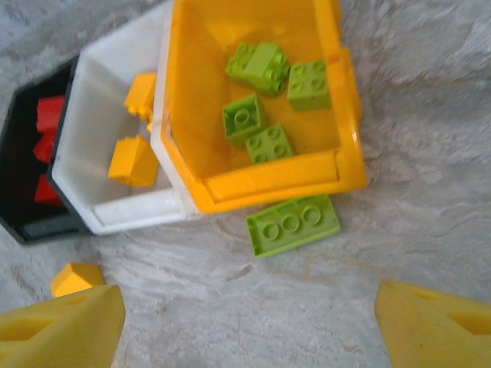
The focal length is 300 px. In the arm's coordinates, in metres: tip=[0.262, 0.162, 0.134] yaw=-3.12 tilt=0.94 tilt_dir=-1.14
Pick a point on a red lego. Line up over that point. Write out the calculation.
Red lego: at (50, 107)
Where the gripper would land: (340, 301)
Offset right in the picture ≈ -0.240 m
Offset up in the picture ≈ 0.184 m
Picture right, in the arm's axes = (cos(yaw), sin(yaw)) = (cos(-3.12), sin(-3.12)) = (-1.000, -0.022)
Picture up, in the arm's axes = (-sin(yaw), cos(yaw)) = (0.022, -1.000)
Move = offset right × picture right + offset up × picture up = -0.240 × (-1.000, -0.022) + 0.184 × (0.022, -1.000) = (0.244, -0.179) m
New position = tip + move = (0.262, 0.162) + (0.244, -0.179) = (0.506, -0.017) m
Distance to move = √(0.244² + (-0.179)²) = 0.303 m
Lined up before moving (within 0.02 m)? 0.303 ≥ 0.02, so no
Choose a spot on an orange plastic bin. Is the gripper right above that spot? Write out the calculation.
Orange plastic bin: at (209, 23)
Where the gripper would land: (340, 301)
Offset right in the picture ≈ -0.071 m
Offset up in the picture ≈ 0.232 m
Picture right, in the arm's axes = (cos(yaw), sin(yaw)) = (cos(-3.12), sin(-3.12)) = (-1.000, -0.022)
Picture up, in the arm's axes = (-sin(yaw), cos(yaw)) = (0.022, -1.000)
Move = offset right × picture right + offset up × picture up = -0.071 × (-1.000, -0.022) + 0.232 × (0.022, -1.000) = (0.076, -0.230) m
New position = tip + move = (0.262, 0.162) + (0.076, -0.230) = (0.338, -0.068) m
Distance to move = √(0.076² + (-0.230)²) = 0.242 m
Lined up (within 0.02 m)? 0.242 ≥ 0.02, so no
